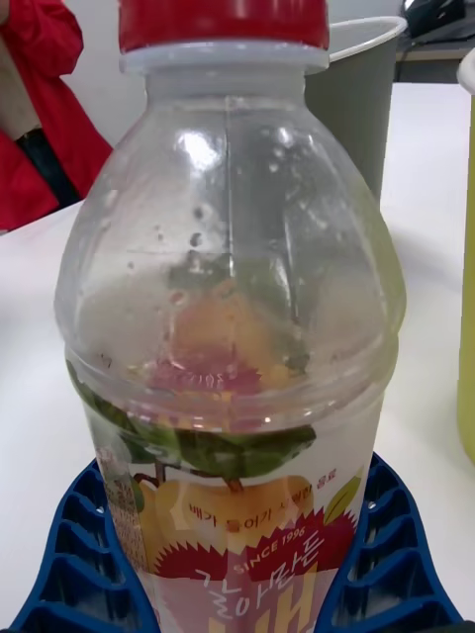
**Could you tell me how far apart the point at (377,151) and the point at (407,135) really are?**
19.9 inches

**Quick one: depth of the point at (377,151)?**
13.3 inches

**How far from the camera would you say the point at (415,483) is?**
10.4 inches

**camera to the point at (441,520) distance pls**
9.6 inches

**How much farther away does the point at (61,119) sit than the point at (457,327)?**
25.2 inches

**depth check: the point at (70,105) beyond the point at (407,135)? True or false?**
True

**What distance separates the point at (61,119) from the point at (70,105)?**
2.3 inches

